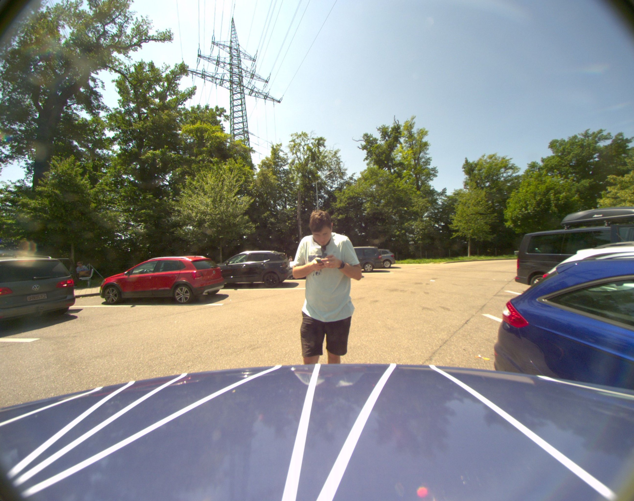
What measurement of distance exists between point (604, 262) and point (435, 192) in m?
35.7

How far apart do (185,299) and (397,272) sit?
41.2 ft

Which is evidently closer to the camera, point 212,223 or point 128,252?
point 212,223

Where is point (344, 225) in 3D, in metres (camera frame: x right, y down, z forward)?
(3.19, -3.31, 27.34)

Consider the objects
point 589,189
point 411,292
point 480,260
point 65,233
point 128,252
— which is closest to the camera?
point 411,292

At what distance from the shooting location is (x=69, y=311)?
18.9 feet

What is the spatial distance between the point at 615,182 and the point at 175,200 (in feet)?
105

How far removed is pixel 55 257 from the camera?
16.0 meters

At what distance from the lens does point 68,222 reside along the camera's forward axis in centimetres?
1143

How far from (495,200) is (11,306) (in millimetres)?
48426

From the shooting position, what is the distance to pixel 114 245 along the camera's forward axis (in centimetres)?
1929

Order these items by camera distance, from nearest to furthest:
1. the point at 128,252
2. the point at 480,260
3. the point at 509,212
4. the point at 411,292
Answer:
the point at 411,292 < the point at 128,252 < the point at 480,260 < the point at 509,212

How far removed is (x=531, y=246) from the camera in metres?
6.82

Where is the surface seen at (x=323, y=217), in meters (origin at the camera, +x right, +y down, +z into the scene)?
(0.77, -4.79, 30.27)

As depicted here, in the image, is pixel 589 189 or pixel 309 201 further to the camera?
pixel 589 189

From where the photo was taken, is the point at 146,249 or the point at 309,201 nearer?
the point at 146,249

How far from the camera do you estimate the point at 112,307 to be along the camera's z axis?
23.1ft

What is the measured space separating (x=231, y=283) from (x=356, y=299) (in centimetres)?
871

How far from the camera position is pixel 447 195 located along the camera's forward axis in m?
42.9

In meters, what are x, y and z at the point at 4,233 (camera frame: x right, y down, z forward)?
(-21.57, -1.33, 15.32)

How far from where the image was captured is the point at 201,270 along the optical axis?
23.7ft

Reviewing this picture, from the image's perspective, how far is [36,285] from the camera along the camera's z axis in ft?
17.0

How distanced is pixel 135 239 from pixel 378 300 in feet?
73.4
